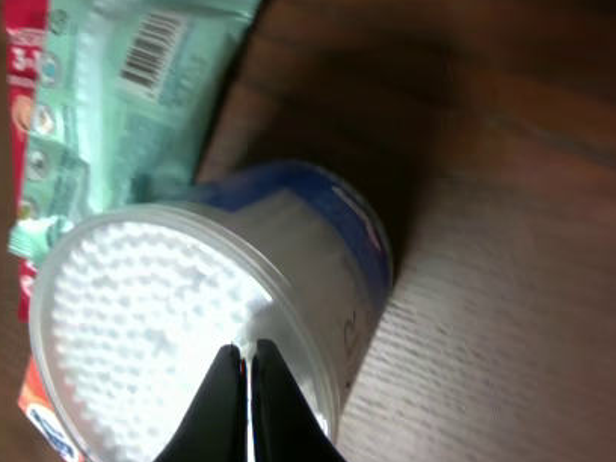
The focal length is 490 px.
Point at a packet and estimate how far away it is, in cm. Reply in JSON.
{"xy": [142, 47], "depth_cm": 15.9}
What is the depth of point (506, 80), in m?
0.13
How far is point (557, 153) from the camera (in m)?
0.13
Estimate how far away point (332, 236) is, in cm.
12.9
